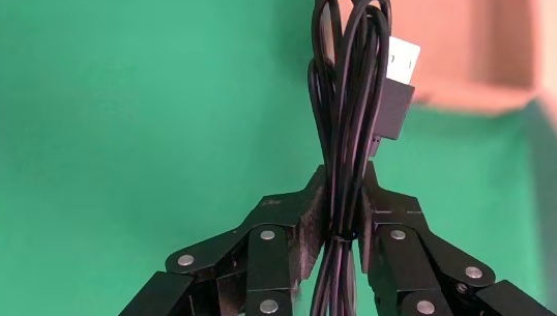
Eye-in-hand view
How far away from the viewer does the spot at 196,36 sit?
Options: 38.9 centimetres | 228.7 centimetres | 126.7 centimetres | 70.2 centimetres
38.9 centimetres

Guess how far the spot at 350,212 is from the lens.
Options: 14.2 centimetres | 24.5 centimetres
14.2 centimetres

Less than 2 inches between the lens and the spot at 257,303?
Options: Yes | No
No

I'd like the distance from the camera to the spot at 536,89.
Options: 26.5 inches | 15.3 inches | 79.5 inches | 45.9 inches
15.3 inches

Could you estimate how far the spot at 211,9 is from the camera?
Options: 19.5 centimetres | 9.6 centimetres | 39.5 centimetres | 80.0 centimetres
39.5 centimetres

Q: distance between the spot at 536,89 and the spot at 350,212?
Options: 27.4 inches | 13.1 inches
13.1 inches

